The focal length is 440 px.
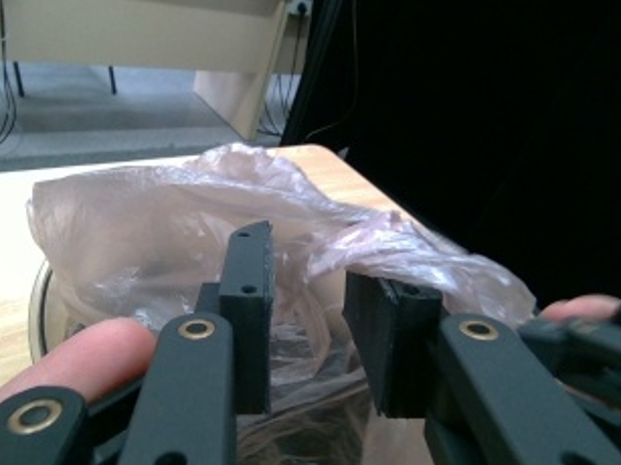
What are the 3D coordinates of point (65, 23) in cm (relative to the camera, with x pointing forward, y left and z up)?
(128.7, 75.5, 64.7)

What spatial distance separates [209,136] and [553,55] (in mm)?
1403

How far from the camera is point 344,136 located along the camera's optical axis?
5.189 ft

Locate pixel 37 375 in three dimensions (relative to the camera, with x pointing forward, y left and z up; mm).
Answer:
(65, 43, -22)

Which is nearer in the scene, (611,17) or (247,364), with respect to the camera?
(247,364)

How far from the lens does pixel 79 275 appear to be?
0.145m

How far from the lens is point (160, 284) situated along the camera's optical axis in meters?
0.144

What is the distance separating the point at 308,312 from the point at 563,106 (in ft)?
3.704

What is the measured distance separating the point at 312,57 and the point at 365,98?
9.28 inches

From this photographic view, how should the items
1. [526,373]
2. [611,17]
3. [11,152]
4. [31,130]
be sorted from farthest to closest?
[31,130], [11,152], [611,17], [526,373]

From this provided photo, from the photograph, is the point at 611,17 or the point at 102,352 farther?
the point at 611,17

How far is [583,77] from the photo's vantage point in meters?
1.007

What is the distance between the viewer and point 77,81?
2.040 metres

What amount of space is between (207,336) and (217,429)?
1.9 cm

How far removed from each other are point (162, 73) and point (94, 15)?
1.144 meters

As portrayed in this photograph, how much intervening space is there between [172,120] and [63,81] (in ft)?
1.845

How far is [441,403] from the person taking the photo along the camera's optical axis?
72 millimetres

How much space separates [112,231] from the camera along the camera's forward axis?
0.144m

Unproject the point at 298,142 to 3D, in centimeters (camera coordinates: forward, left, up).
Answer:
(167.9, 5.0, 34.3)

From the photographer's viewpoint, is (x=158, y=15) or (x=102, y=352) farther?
(x=158, y=15)

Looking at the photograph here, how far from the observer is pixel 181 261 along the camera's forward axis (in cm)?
14.4

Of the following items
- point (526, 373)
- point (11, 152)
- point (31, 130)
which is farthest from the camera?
point (31, 130)

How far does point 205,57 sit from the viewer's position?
1682mm
